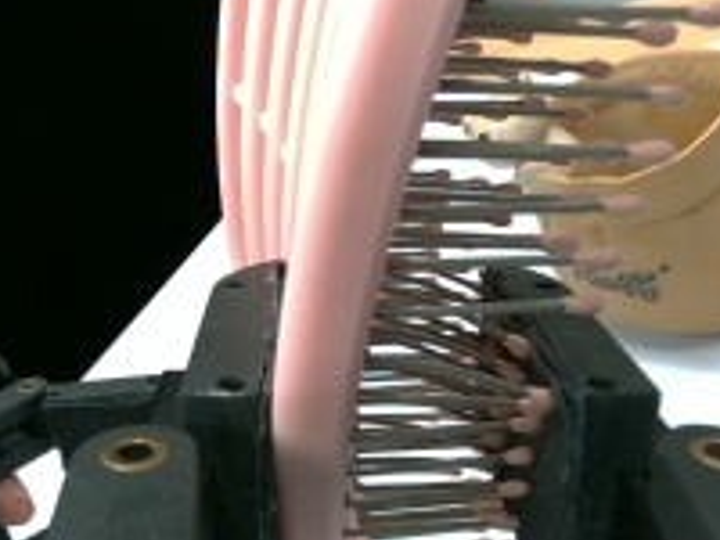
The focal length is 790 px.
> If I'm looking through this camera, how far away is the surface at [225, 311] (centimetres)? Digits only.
9.1
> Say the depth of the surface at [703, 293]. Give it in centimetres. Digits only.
25.6
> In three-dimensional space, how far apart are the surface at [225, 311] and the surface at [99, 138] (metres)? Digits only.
1.322
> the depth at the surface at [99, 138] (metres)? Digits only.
1.319
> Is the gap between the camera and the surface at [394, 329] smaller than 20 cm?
Yes.
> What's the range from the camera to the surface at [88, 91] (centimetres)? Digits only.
129.8
